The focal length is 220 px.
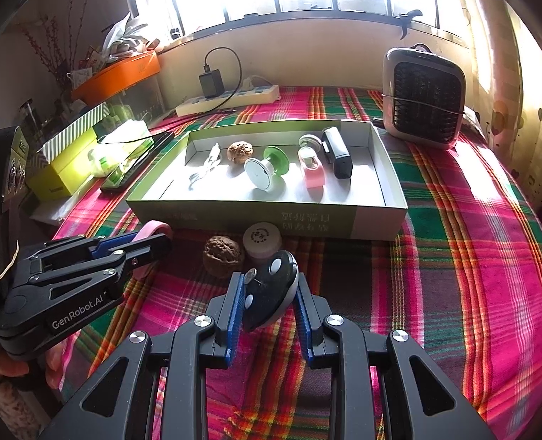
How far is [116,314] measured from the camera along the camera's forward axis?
5.49 inches

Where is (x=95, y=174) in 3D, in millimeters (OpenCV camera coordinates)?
(-352, -94, 327)

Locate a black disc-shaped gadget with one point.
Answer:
(269, 293)

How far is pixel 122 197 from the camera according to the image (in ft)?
0.861

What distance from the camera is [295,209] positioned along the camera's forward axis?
14.7cm

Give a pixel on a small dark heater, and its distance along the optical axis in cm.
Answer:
(423, 96), 18.9 cm

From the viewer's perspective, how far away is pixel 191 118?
449 mm

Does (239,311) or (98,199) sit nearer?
(239,311)

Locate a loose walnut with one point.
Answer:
(221, 252)

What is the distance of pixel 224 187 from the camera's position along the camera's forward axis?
0.225m

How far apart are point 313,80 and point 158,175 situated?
18.45 inches

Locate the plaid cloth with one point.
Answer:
[462, 270]

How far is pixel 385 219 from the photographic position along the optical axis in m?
0.137

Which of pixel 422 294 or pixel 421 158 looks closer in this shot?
pixel 422 294

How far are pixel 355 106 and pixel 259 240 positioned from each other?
0.360 metres

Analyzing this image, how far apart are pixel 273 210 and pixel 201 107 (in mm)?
432

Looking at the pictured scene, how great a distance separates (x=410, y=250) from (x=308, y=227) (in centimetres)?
8.4

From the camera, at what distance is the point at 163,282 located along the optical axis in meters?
0.158

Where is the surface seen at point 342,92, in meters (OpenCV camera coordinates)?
(0.169, -0.299, 0.432)

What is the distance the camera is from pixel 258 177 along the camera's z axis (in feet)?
0.666

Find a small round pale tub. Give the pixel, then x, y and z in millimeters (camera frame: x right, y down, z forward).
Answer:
[262,239], at (-6, 13, 150)

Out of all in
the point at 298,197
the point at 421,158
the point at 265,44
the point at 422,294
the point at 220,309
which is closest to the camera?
the point at 220,309
